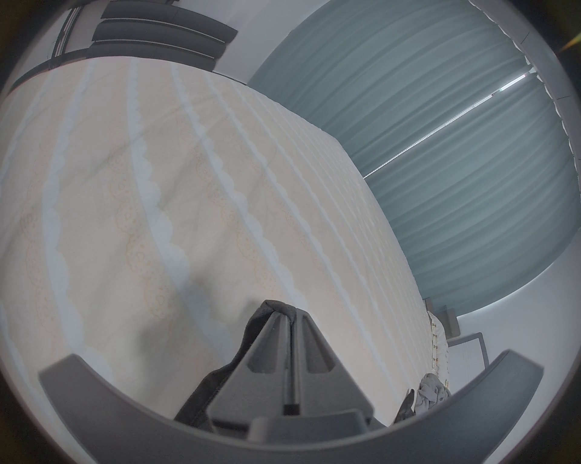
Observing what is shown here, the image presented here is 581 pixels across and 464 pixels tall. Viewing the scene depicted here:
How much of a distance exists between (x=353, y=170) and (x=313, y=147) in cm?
44.0

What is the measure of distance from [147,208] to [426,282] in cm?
176.9

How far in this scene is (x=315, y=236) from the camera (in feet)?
0.704

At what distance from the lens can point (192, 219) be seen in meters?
0.108

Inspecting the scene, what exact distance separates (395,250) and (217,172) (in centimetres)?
78.7

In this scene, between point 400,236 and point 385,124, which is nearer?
point 385,124

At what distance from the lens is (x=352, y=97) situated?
958mm

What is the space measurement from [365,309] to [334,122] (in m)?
1.392

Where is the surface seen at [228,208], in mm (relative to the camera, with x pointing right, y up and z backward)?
(-56, 21, -136)

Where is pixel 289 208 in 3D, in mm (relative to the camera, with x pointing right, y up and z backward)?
(0, 29, -201)

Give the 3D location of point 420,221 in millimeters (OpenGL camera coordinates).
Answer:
(1037, 77, -1022)

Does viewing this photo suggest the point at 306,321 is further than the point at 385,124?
No

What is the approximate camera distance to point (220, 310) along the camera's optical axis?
9.5 cm

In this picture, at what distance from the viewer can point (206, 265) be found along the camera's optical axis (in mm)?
102

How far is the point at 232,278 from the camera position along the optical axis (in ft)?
0.366

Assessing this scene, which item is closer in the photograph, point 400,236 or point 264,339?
point 264,339

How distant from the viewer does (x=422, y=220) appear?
1.007 metres

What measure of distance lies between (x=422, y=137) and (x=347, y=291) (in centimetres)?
131.3

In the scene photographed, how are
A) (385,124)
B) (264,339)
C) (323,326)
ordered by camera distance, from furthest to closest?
(385,124)
(323,326)
(264,339)

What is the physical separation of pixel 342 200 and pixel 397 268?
402 millimetres

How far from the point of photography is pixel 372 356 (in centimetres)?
18.8

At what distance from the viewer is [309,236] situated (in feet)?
0.671

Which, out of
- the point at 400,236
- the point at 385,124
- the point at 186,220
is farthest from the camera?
the point at 400,236
